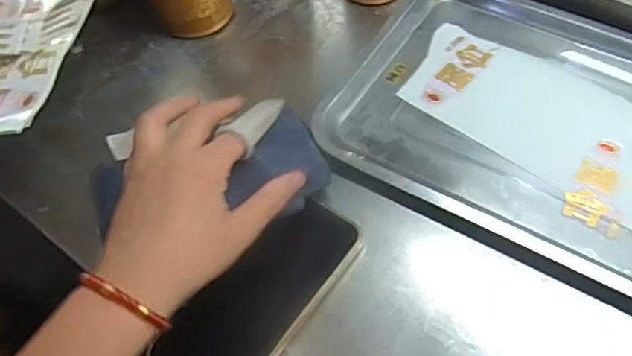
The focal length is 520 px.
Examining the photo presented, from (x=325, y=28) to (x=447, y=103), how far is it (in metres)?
0.168

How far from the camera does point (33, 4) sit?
0.516 meters

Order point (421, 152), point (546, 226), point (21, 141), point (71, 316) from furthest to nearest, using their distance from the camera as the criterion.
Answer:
1. point (21, 141)
2. point (421, 152)
3. point (546, 226)
4. point (71, 316)

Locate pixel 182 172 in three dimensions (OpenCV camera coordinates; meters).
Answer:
(-0.082, -0.005, 0.357)

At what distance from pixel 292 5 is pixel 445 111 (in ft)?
0.749

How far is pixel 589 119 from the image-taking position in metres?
0.428

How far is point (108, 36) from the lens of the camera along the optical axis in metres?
0.609

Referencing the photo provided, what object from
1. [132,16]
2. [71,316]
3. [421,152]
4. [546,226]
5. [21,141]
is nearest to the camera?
[71,316]

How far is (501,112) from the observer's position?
455mm

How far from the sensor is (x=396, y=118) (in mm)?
473

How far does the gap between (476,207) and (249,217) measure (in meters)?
0.178

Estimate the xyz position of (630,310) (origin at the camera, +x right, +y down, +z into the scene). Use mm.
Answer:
(223, 95, 347)

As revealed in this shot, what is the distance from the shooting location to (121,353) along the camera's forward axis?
33.2 cm

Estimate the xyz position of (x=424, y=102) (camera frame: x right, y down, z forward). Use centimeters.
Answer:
(10.4, -7.2, 47.7)

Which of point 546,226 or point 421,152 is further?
point 421,152

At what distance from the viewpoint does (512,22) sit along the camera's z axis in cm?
50.1

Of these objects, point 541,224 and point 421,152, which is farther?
point 421,152

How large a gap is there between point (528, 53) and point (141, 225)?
0.377m

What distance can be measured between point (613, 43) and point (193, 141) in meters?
0.404

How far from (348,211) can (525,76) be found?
0.218m

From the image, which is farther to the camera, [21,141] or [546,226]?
[21,141]

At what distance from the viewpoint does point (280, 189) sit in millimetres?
385

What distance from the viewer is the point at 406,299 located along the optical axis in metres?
0.392
